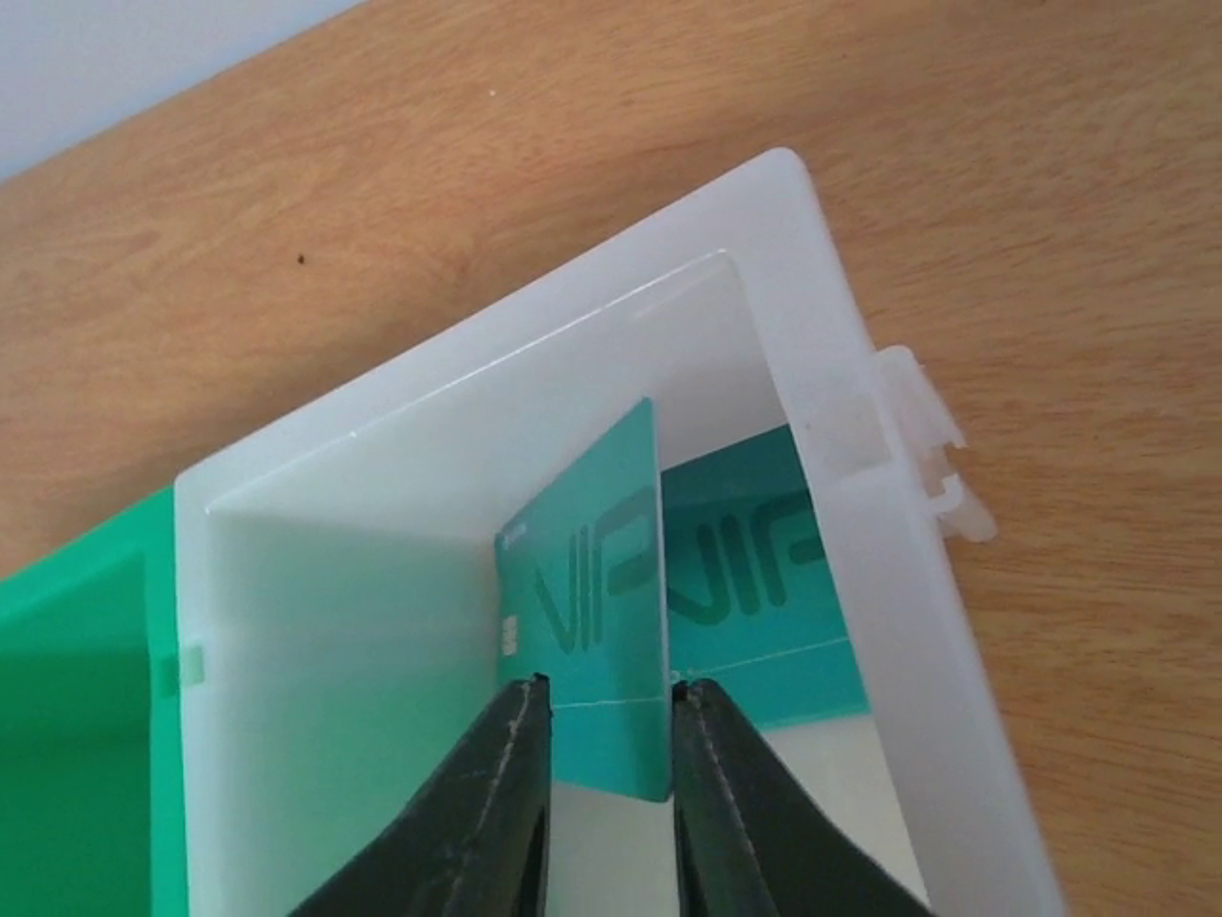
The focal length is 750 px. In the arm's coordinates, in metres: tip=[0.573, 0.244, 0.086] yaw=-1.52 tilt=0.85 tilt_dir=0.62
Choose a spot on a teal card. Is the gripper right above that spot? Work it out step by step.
Teal card: at (579, 554)
Spot straight below the gripper: (633, 715)
Error right in the image ≈ -0.020 m
Error up in the image ≈ 0.023 m
Image right, in the arm's axes = (cos(yaw), sin(yaw)) = (cos(-1.52), sin(-1.52)) = (0.051, -0.999)
Image up, in the arm's axes = (-sin(yaw), cos(yaw)) = (0.999, 0.051)
Move = error right × image right + error up × image up = -0.020 × (0.051, -0.999) + 0.023 × (0.999, 0.051) = (0.022, 0.021) m
Target = tip + move = (0.573, 0.244) + (0.022, 0.021) = (0.595, 0.265) m
Distance to move = √(0.022² + 0.021²) = 0.030 m
Lined up (within 0.02 m)? 0.030 ≥ 0.02, so no
